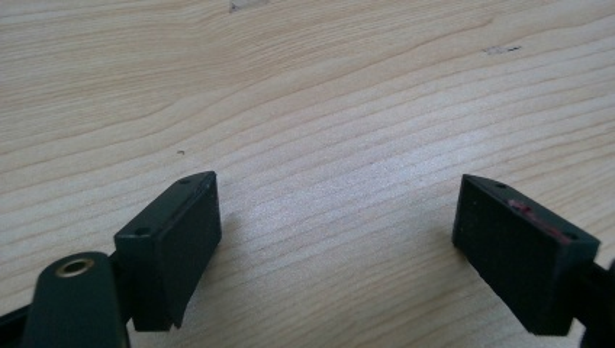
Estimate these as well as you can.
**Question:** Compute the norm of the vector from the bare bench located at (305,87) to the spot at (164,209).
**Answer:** Roughly 8.9 cm

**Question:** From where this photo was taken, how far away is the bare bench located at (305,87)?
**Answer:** Roughly 14.0 cm

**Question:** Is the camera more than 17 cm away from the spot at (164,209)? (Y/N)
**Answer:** N

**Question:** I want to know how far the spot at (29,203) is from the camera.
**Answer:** Roughly 11.3 cm

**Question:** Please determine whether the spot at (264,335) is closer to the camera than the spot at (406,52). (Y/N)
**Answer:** Y

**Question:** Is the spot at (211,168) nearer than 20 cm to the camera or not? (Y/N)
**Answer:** Y

